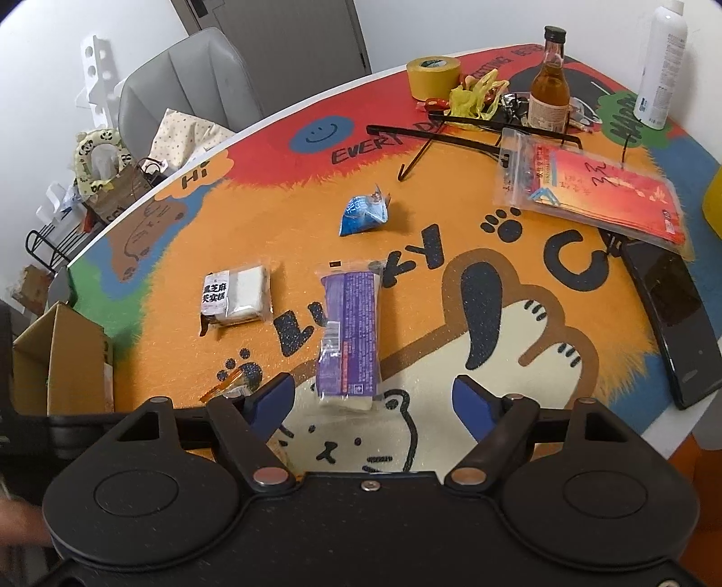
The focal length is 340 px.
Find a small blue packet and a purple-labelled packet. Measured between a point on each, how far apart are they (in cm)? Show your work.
Small blue packet: at (363, 212), depth ≈ 30.5 cm
Purple-labelled packet: at (350, 330), depth ≈ 25.1 cm
Gap across the image ≈ 10.3 cm
Depth gap = 30.5 − 25.1 = 5.4 cm
Straight-line distance = √(gap across the image² + depth gap²) = √(10.3² + 5.4²) = 11.6 cm
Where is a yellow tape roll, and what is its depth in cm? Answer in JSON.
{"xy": [433, 75], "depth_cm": 38.7}
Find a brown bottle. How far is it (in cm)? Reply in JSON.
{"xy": [551, 86], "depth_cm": 29.4}
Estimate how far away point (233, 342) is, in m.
0.303
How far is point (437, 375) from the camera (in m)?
0.250
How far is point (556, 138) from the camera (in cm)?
33.7
